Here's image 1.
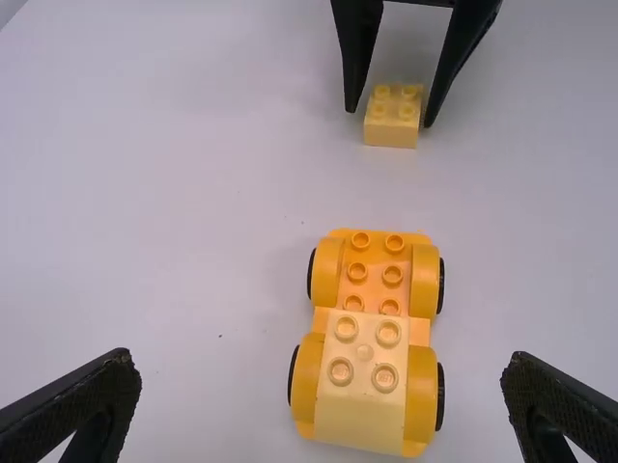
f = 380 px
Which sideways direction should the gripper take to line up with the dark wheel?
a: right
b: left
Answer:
a
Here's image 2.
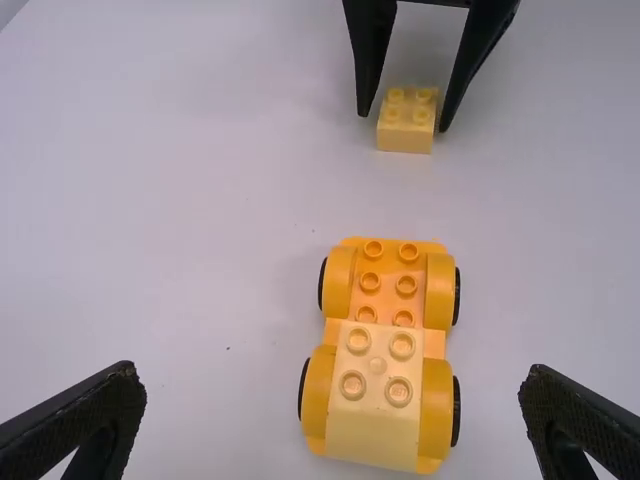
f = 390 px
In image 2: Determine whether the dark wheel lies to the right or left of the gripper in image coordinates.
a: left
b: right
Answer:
b
